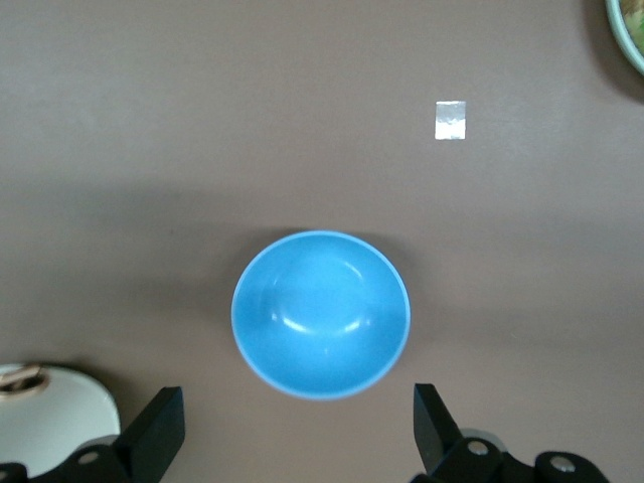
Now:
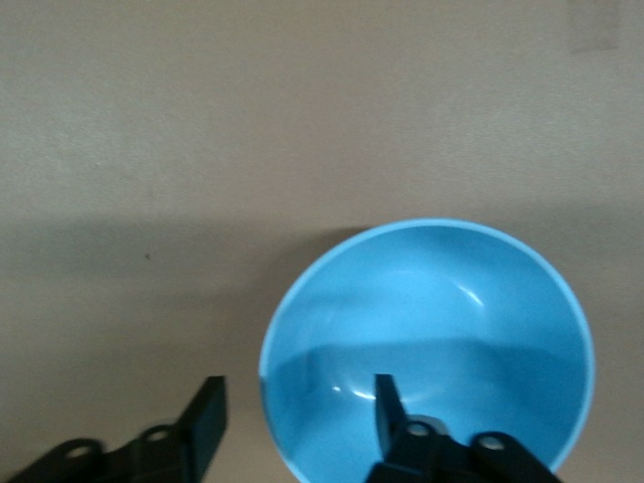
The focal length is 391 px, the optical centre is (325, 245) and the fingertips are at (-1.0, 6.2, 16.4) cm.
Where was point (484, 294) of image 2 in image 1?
[365, 275]
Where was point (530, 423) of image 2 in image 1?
[378, 349]
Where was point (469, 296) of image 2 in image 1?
[357, 274]
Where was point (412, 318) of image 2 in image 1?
[325, 282]
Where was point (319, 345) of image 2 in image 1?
[269, 290]
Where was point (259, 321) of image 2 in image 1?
[236, 272]
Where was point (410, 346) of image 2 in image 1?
[323, 297]
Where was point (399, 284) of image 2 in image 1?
[319, 262]
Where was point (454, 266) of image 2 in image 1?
[351, 258]
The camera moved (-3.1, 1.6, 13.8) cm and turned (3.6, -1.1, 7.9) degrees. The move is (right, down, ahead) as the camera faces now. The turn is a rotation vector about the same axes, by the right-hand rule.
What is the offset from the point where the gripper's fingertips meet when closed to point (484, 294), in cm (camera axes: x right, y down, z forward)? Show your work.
Same point in image 1: (365, 275)
Lens distortion: small
Corrected for the turn = (365, 275) rotated by (-3.6, 1.1, -7.9) degrees = (378, 294)
Parallax in x = 378 - 484 = -106 px
Pixels from centre = 378 - 325 = 53 px
Depth = (focal length * move right - pixels from centre * move ahead) / parallax = (391 * (-3.1) - 53 * 13.8) / (-106) = (-1212.1 - 731.4) / (-106) = -1943.5 / (-106) = 18.3 cm
Right of the camera = (x - centre x) * depth / focal length = (484 - 325) * 18.3 / 391 = 7.4 cm
Down from the camera = (y - centre y) * depth / focal length = (294 - 245) * 18.3 / 391 = 2.3 cm
From the fingertips = (right, down, depth) - fingertips = (7.4, 2.3, 18.3) - (-1.0, 6.2, 16.4) = (8.4, -3.9, 1.9) cm
Between the fingers? no
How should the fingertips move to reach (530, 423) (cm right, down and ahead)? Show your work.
Same point in image 1: (378, 349)
Lens distortion: small
Corrected for the turn = (378, 349) rotated by (-3.6, 1.1, -7.9) degrees = (403, 367)
Parallax in x = 403 - 530 = -127 px
Pixels from centre = 403 - 325 = 78 px
Depth = (focal length * move right - pixels from centre * move ahead) / parallax = (391 * (-3.1) - 78 * 13.8) / (-127) = (-1212.1 - 1076.4) / (-127) = -2288.5 / (-127) = 18.0 cm
Right of the camera ≈ 9.6 cm
Down from the camera ≈ 8.3 cm
From the fingertips = (right, down, depth) - fingertips = (9.6, 8.3, 18.0) - (-1.0, 6.2, 16.4) = (10.6, 2.1, 1.6) cm
Between the fingers? no
